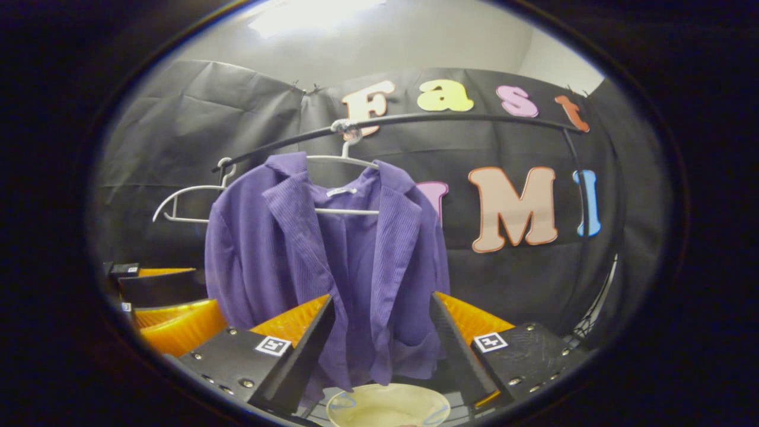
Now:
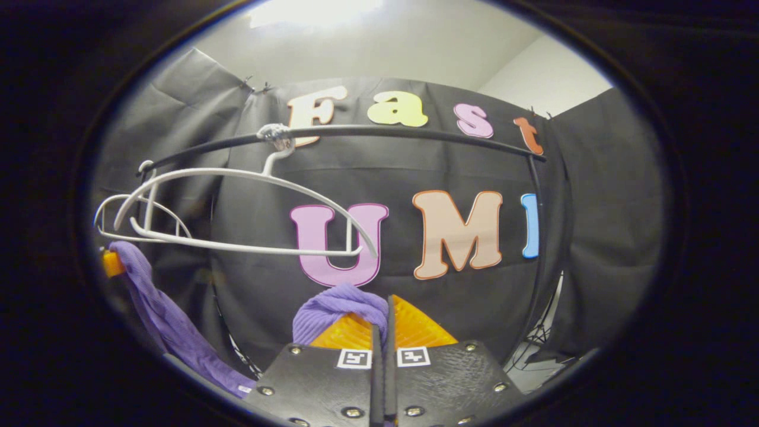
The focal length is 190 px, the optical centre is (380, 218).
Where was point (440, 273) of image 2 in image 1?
[498, 246]
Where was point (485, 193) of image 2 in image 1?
[537, 168]
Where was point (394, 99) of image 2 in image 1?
[438, 88]
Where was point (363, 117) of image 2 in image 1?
[414, 106]
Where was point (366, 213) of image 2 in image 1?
[428, 190]
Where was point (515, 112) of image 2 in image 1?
[554, 91]
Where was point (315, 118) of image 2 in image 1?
[371, 111]
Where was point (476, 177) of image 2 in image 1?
[527, 154]
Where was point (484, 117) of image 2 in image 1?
[526, 97]
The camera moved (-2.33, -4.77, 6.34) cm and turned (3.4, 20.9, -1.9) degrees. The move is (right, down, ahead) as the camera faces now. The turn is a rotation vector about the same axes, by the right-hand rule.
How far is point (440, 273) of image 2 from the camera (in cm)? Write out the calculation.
Match in image 1: (498, 246)
Lens distortion: too large to triangulate
Depth by eye ≈ 54.7 cm
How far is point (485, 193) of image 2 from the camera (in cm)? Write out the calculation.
Match in image 1: (537, 168)
Lens distortion: too large to triangulate
Depth by eye ≈ 58.8 cm
